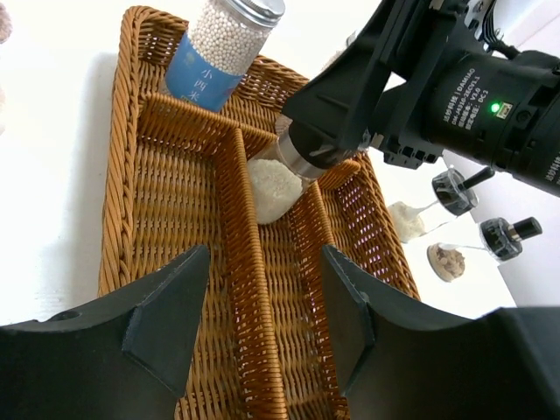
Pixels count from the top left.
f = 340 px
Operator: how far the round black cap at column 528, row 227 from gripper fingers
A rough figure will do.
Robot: 17 in
